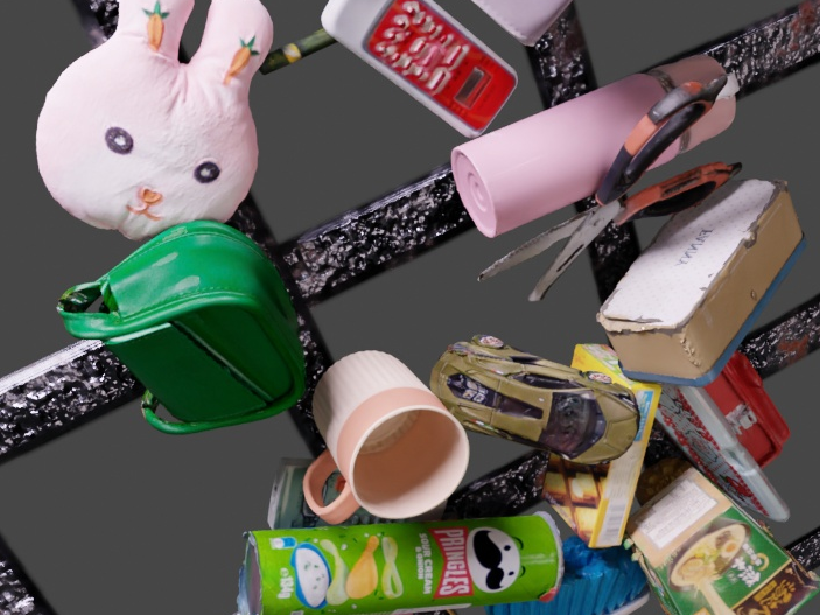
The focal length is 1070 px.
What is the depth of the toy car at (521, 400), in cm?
78.5
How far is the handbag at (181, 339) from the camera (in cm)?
66.3
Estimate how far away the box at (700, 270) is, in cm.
78.4
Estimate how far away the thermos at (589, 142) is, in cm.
73.3
